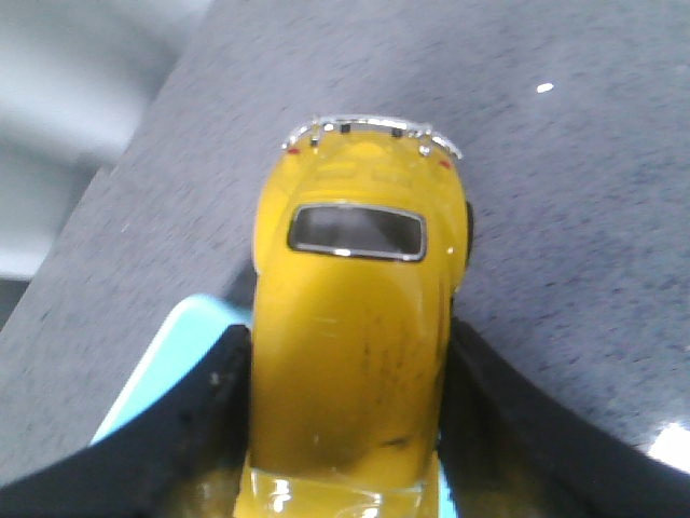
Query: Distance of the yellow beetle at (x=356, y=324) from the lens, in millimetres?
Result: Approximately 93 mm.
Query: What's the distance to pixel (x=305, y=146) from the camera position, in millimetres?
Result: Approximately 117 mm.
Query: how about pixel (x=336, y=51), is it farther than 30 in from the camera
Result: No.
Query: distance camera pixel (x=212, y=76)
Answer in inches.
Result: Approximately 13.9 in.
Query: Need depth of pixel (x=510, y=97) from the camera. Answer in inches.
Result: Approximately 11.4 in.
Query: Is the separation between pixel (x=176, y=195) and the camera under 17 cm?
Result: No.
